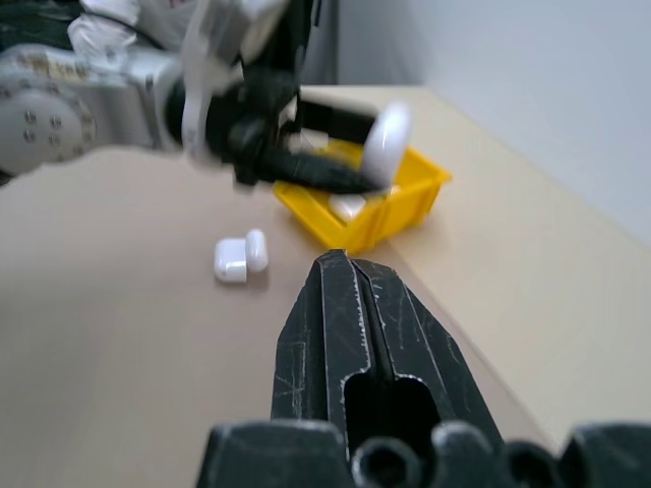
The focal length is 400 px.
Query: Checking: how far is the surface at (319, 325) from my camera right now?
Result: 2.6 inches
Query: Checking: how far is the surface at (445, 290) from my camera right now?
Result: 17.2 inches
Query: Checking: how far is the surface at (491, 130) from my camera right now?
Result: 30.3 inches
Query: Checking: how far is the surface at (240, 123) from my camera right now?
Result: 8.9 inches
